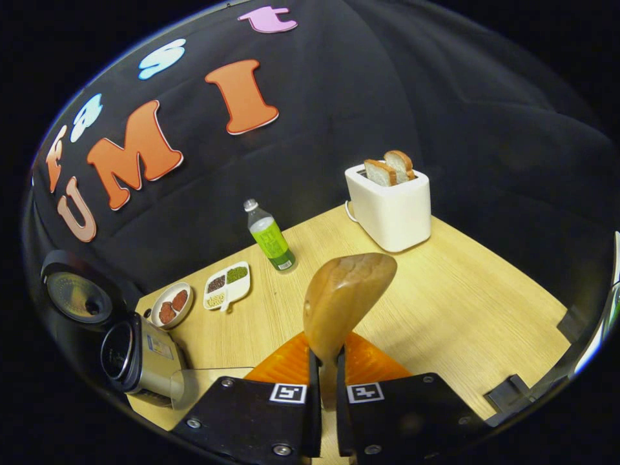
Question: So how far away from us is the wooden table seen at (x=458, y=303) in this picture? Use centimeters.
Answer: 25.3 cm

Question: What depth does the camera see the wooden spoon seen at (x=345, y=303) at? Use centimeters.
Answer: 8.0 cm

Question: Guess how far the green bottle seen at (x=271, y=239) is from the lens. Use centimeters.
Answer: 44.7 cm

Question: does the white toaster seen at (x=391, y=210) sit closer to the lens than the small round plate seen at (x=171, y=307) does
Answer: yep

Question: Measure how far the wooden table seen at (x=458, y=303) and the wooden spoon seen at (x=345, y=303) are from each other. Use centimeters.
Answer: 30.2 cm

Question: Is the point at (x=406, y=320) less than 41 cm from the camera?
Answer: yep

